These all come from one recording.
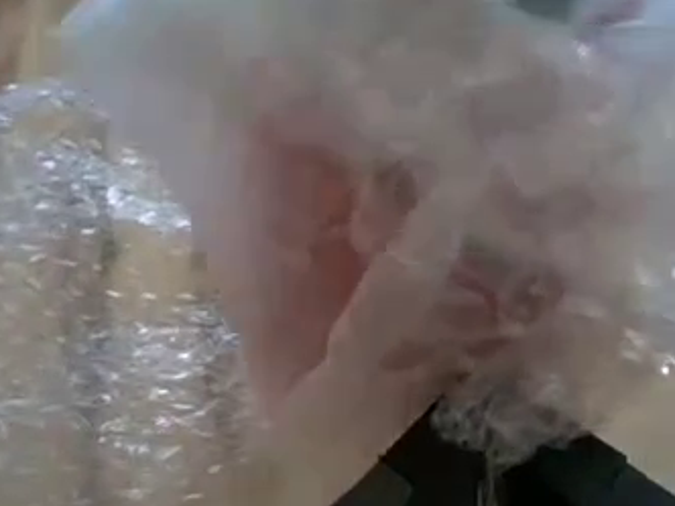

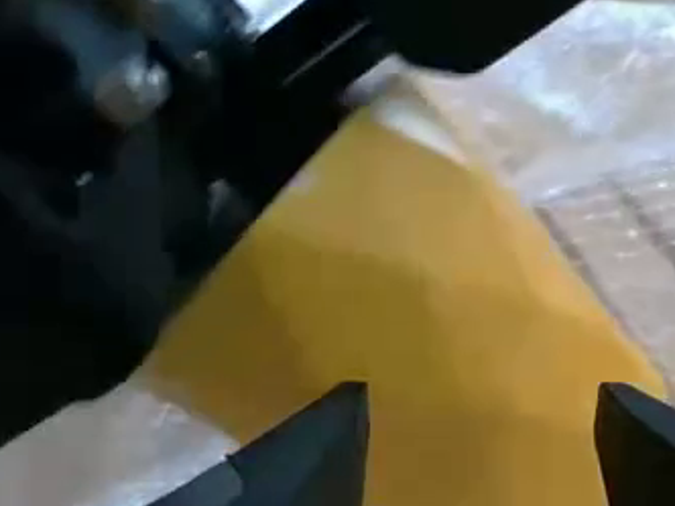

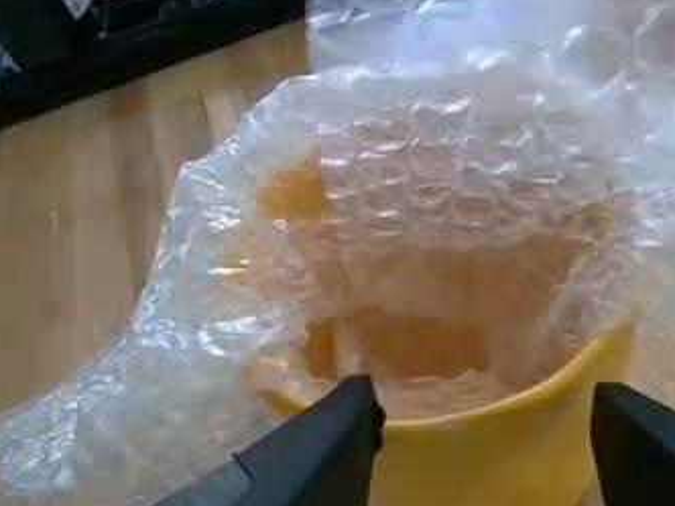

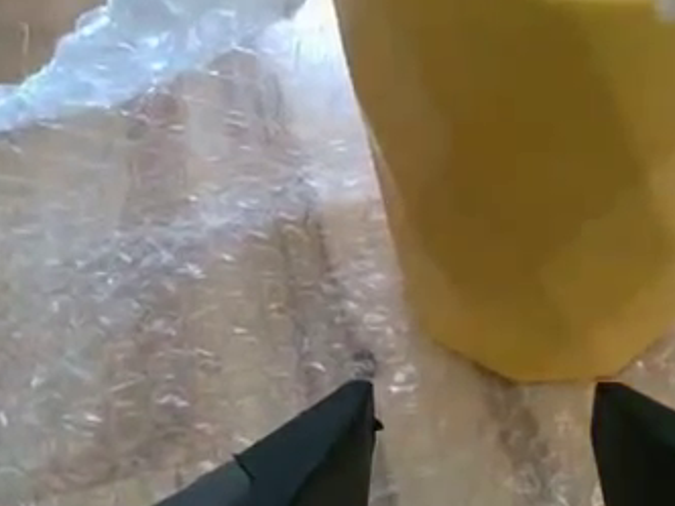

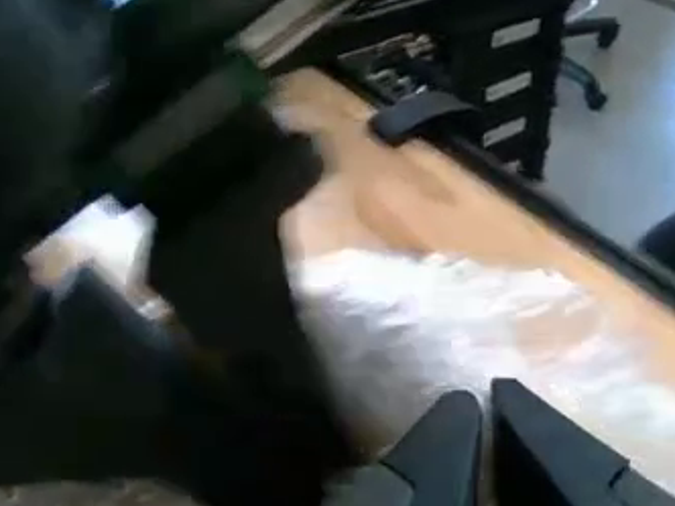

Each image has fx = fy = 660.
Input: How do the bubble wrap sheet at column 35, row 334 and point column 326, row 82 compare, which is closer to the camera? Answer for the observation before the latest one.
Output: bubble wrap sheet at column 35, row 334
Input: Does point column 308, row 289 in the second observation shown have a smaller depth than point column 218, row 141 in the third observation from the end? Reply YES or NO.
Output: YES
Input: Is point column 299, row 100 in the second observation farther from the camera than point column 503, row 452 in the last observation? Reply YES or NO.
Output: YES
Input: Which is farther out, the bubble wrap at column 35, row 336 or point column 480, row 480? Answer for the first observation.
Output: bubble wrap at column 35, row 336
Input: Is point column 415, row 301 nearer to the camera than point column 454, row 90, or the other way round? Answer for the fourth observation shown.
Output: point column 454, row 90
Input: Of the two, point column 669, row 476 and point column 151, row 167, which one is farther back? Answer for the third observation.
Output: point column 151, row 167
